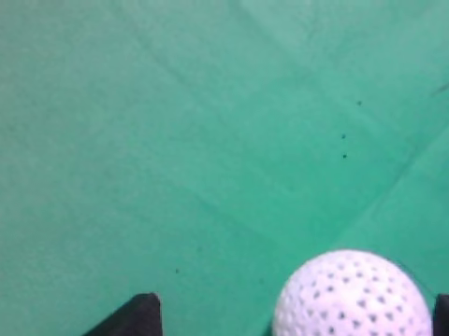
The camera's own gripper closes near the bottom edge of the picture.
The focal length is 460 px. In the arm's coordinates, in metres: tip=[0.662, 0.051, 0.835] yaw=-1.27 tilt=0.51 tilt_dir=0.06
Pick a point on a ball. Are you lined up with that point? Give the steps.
Ball: pixel (354, 332)
Where the gripper would land: (300, 329)
Offset right in the picture ≈ 0.009 m
Offset up in the picture ≈ 0.001 m
Picture right, in the arm's axes = (cos(yaw), sin(yaw)) = (cos(-1.27), sin(-1.27)) = (0.296, -0.955)
Picture up, in the arm's axes = (-sin(yaw), cos(yaw)) = (0.955, 0.296)
Move = offset right × picture right + offset up × picture up = 0.009 × (0.296, -0.955) + 0.001 × (0.955, 0.296) = (0.004, -0.008) m
Goal = tip + move = (0.662, 0.051) + (0.004, -0.008) = (0.666, 0.043) m
Length of the move = √(0.004² + (-0.008)²) = 0.009 m
Lined up (within 0.02 m)? 0.009 < 0.02, so yes
